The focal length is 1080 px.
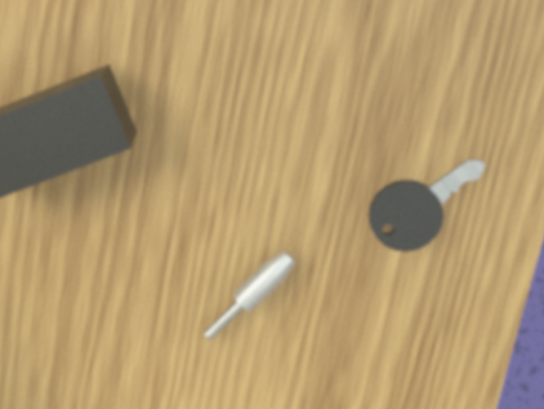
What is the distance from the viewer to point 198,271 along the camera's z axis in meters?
0.376

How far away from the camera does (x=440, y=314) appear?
383 mm

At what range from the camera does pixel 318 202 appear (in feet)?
1.215

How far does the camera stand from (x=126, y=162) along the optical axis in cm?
36.4

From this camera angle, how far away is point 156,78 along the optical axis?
0.357m

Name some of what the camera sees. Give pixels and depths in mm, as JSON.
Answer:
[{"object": "key", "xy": [417, 208], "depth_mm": 369}, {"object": "plug", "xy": [253, 290], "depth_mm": 369}, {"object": "block", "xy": [52, 132], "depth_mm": 335}]

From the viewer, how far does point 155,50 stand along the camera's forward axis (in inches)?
13.94

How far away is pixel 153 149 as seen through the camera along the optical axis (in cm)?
36.3

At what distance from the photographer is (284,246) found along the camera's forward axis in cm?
37.4
